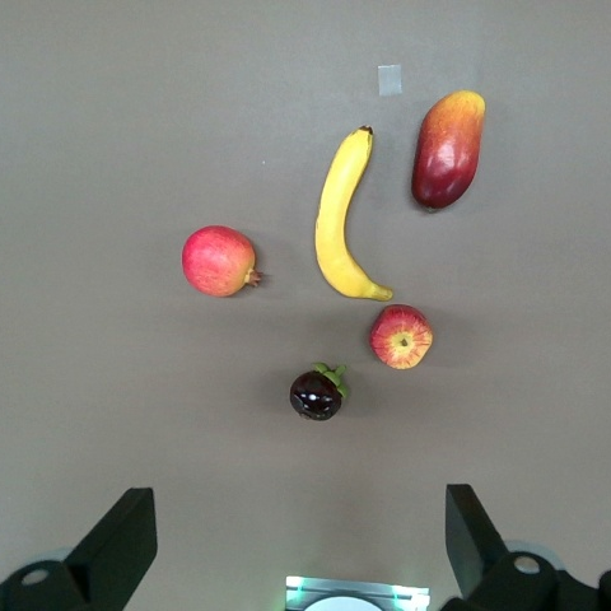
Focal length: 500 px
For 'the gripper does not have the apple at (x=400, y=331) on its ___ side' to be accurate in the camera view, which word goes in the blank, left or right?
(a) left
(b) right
a
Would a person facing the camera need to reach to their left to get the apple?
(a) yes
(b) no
a
